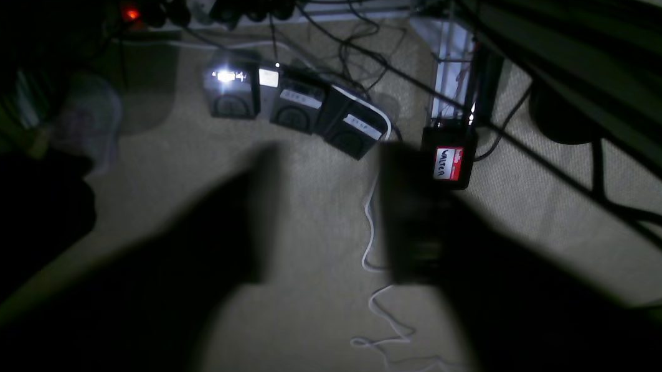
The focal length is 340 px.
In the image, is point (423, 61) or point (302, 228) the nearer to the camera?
point (423, 61)

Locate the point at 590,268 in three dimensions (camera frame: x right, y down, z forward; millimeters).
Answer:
(700, 222, 897)

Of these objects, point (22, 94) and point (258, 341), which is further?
point (258, 341)

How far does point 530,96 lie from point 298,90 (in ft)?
1.478

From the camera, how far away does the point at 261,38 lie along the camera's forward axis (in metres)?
0.609

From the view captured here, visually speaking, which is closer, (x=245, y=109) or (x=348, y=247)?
(x=245, y=109)

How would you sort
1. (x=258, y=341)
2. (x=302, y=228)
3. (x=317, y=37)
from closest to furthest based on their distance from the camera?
(x=317, y=37), (x=302, y=228), (x=258, y=341)

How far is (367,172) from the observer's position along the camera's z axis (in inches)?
29.72

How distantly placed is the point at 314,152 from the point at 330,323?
65.2 cm

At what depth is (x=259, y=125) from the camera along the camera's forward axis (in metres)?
0.713

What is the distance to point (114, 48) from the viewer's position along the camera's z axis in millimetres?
633

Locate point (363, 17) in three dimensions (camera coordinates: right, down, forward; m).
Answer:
(0.053, -0.277, 0.546)

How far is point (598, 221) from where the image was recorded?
80.9 cm

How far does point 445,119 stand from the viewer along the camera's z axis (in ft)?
2.013

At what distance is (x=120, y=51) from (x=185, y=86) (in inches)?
5.10

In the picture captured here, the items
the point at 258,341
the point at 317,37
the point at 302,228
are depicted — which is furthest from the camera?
the point at 258,341

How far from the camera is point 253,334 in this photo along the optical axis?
1.192 m

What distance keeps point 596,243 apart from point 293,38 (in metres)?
0.883

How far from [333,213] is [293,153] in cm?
18.9

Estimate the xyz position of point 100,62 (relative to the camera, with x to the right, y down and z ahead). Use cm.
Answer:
(-44.4, -23.9, 65.1)

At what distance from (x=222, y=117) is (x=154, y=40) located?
184 millimetres

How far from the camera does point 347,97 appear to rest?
63.8 centimetres

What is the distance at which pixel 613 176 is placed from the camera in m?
0.744
